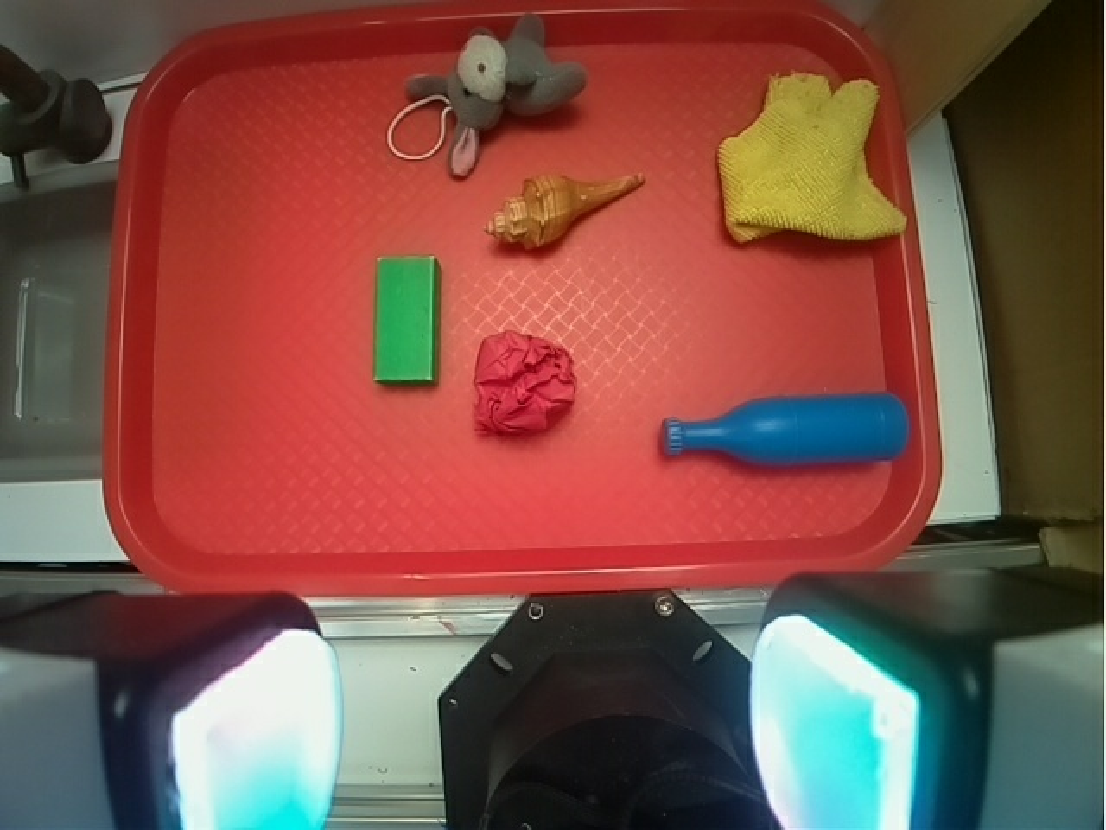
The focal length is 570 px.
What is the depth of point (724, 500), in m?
0.28
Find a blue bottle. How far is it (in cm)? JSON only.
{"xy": [795, 429], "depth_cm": 26.2}
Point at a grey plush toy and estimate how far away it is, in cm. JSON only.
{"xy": [491, 80], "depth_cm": 28.1}
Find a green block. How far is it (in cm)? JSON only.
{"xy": [406, 319], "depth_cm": 28.4}
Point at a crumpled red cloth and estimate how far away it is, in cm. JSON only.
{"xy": [524, 383], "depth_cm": 27.3}
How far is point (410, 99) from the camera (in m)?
0.31
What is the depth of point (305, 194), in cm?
30.2
